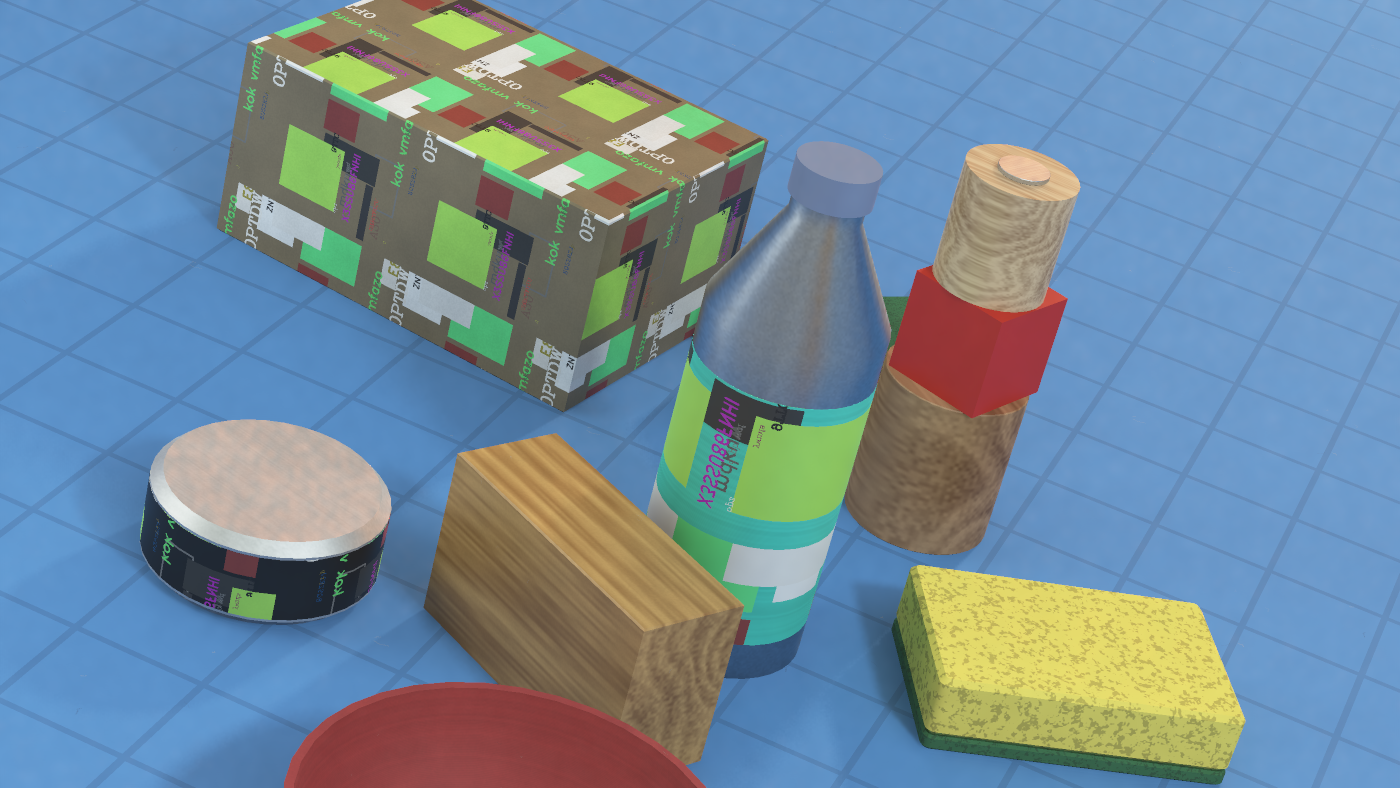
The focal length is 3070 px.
Is the gap between the camera and the bottle seen at <778, 403> smaller than 2 m? Format: JSON
Answer: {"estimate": true}
From the cylinder seen at <1004, 231>, how far is the box seen at <487, 188> in m? Format: JSON
Answer: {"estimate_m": 0.21}
depth from camera for the cube seen at <973, 346>
In m, please. Format: JSON
Answer: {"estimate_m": 1.16}
Say whether pixel <1035, 108> sits closer to the lens than pixel <625, 307> does. Format: JSON
Answer: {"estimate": false}
Range to the box seen at <487, 188> in m? Format: JSON
Answer: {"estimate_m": 1.21}
Checking: how far is the cylinder seen at <1004, 231> from my camera right now in m? Format: JSON
Answer: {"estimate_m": 1.13}
Which is the more faraway one, pixel <883, 203> or pixel <594, 338>? Format: JSON
Answer: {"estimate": "pixel <883, 203>"}
Quick one: depth of pixel <989, 367> in m? Format: JSON
Answer: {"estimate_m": 1.15}
